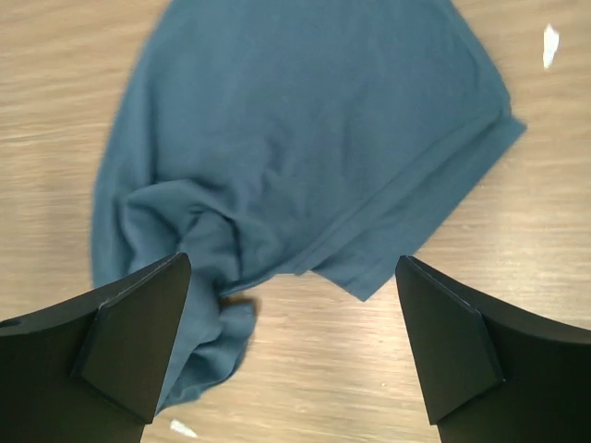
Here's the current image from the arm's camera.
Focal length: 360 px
how much behind pixel column 446, row 377 is pixel column 511, row 237
a) 0.124 m b) 0.192 m c) 0.051 m d) 0.079 m
b
how much behind pixel column 481, row 425 is pixel column 173, row 398
a) 0.593 m b) 0.274 m
b
how much behind pixel column 503, row 53 is pixel column 171, row 194
a) 0.126 m b) 0.075 m c) 0.211 m
b
How far is pixel column 195, row 396 from me, looking through this camera?
a) 0.376 m b) 0.082 m c) 0.175 m
a
Pixel column 511, row 237 to pixel column 446, row 377, how far?
a) 0.236 m b) 0.405 m
a
Now find how far pixel column 195, row 396 is from pixel column 481, row 425.
a) 0.675 m b) 1.283 m c) 0.355 m d) 0.187 m
c
